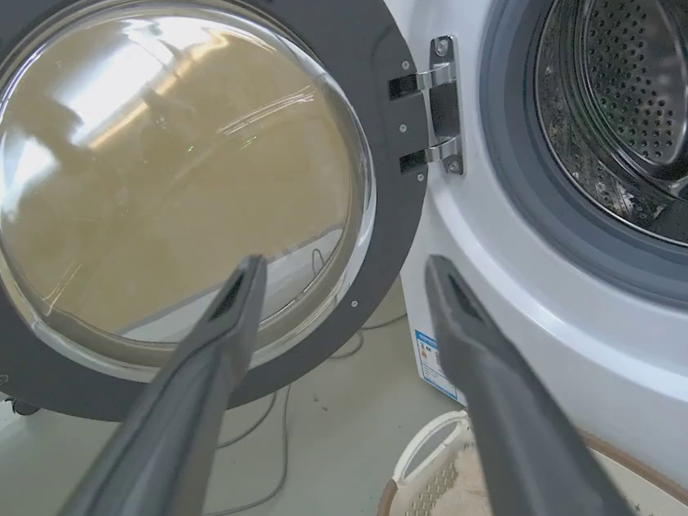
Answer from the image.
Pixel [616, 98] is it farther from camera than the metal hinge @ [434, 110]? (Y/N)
Y.
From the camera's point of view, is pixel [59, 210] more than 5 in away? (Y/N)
Y.
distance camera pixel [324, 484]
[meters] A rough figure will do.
0.61 m.
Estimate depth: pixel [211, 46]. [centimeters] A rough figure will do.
29 cm.
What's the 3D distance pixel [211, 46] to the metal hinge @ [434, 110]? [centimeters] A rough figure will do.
23 cm.
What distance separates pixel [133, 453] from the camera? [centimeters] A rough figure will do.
6 cm.
